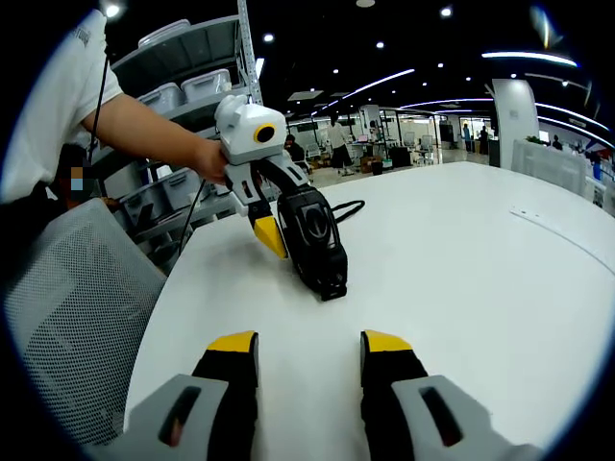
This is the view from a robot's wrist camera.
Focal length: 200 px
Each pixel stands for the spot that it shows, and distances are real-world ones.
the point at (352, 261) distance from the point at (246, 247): 0.17 metres.
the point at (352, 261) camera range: 0.22 metres.
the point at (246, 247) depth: 0.31 metres.
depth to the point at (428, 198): 0.35 metres.
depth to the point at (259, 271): 0.24 metres.
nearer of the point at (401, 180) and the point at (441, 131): The point at (401, 180).
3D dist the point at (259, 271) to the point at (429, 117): 6.76 metres.
